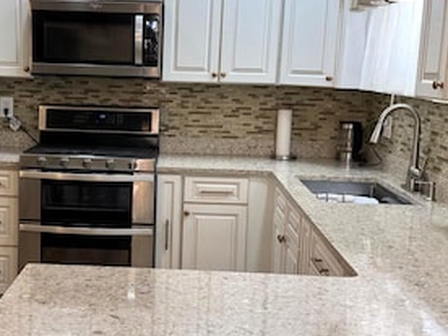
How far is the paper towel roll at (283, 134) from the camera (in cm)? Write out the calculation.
Edges: (285, 108), (282, 160)
Real span ≈ 31.2 cm
Span in the image = √((285 − 282)² + (160 − 108)²) = 52 px
Focal length ≈ 670 px
Depth = focal length × real span ÷ span in the image = 670 × 31.2 ÷ 52 = 402.0 cm
